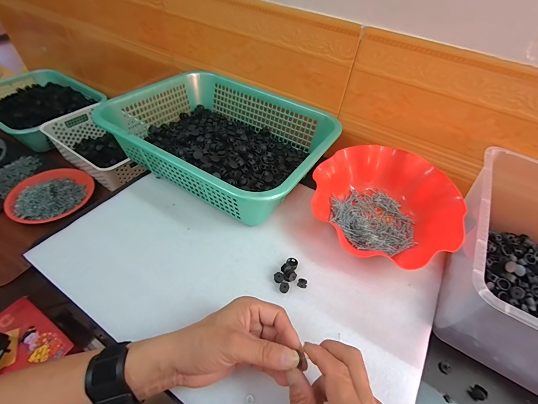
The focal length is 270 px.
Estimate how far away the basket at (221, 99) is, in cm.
52.1
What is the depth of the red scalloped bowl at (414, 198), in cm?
44.9
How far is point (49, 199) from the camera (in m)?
0.684
